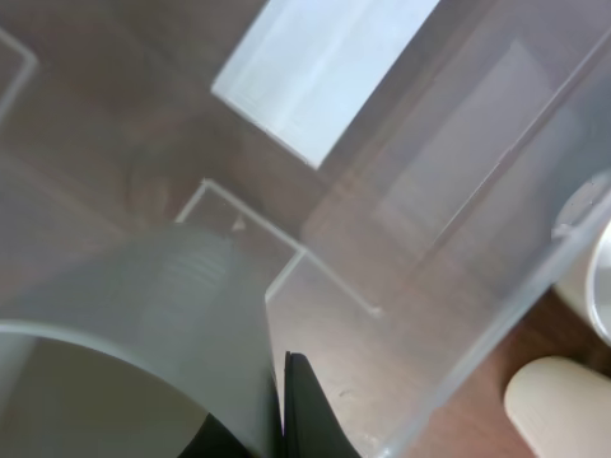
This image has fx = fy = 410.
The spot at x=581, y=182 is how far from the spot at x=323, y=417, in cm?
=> 27 cm
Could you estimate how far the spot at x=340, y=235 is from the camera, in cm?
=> 25 cm
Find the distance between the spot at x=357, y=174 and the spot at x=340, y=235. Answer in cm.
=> 4 cm
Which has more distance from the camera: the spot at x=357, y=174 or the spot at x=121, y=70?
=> The spot at x=357, y=174
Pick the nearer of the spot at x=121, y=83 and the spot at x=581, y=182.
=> The spot at x=121, y=83
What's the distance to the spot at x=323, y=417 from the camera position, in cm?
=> 7 cm
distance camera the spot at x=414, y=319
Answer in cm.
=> 27 cm
